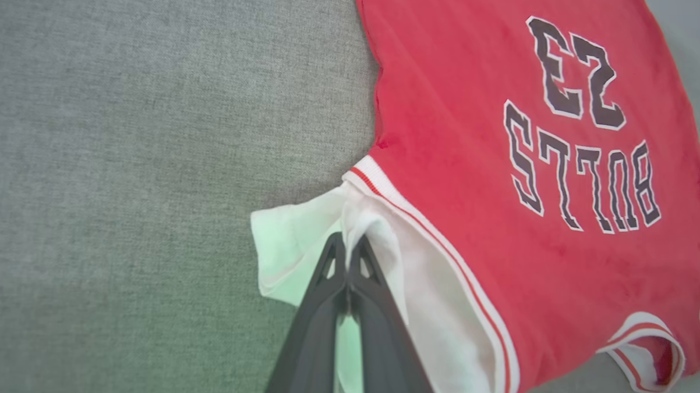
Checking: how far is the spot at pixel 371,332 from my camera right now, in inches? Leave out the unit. 2.5
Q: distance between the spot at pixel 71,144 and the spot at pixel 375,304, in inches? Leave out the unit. 5.4
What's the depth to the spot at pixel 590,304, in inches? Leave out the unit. 6.7
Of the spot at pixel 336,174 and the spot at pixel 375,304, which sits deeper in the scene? spot at pixel 336,174
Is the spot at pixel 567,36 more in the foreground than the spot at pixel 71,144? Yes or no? no
